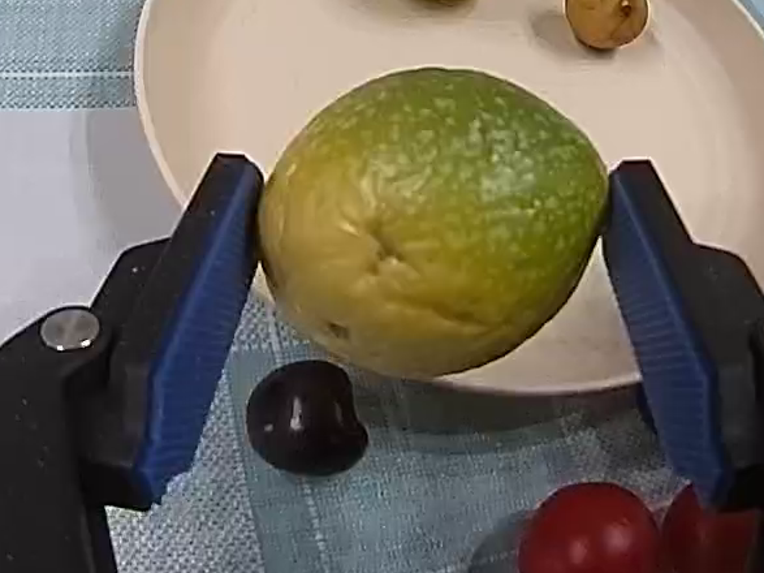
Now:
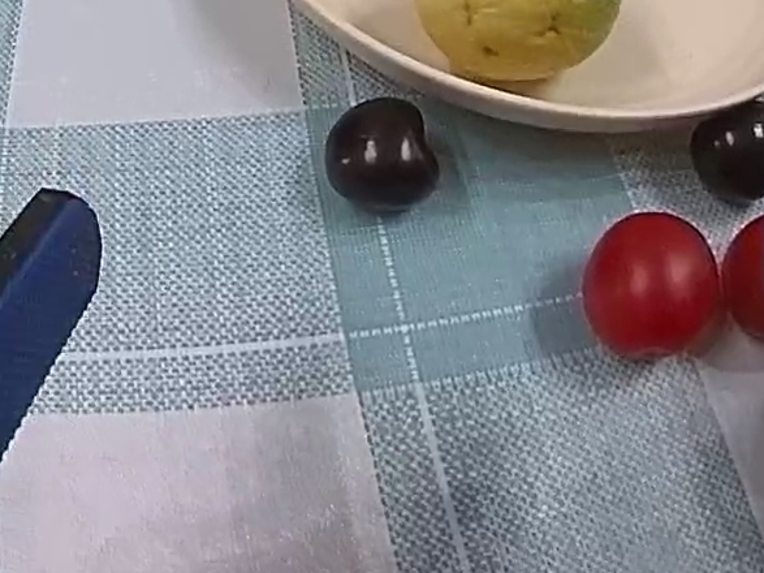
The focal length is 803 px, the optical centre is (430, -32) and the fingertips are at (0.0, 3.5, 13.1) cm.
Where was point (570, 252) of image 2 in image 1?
[507, 511]
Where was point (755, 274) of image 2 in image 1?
[698, 530]
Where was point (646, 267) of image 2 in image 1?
[585, 540]
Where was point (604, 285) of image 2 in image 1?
[542, 558]
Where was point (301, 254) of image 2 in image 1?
[223, 515]
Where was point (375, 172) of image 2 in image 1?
[300, 442]
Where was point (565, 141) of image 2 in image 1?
[503, 401]
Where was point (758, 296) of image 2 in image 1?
[701, 549]
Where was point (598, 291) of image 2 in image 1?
[535, 563]
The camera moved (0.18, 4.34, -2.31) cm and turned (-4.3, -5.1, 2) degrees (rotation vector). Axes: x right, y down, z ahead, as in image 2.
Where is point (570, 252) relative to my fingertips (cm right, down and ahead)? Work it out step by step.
Same point in image 1: (507, 511)
Lens distortion: too large to triangulate
Depth by eye ≈ 18.8 cm
Right of the camera ≈ 3.5 cm
Down from the camera ≈ 7.0 cm
From the fingertips = (right, down, depth) − fingertips = (3.5, 7.0, 18.8) − (0.0, 3.5, 13.1) = (3.5, 3.5, 5.7) cm
Is that point where the fingertips would close? no
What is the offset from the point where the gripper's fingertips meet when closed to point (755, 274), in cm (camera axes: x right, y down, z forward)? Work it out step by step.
Same point in image 1: (698, 530)
Lens distortion: too large to triangulate
Depth by eye ≈ 16.4 cm
Right of the camera ≈ 7.5 cm
Down from the camera ≈ 7.0 cm
From the fingertips = (right, down, depth) − fingertips = (7.5, 7.0, 16.4) − (0.0, 3.5, 13.1) = (7.5, 3.5, 3.3) cm
Is that point where the fingertips would close? no
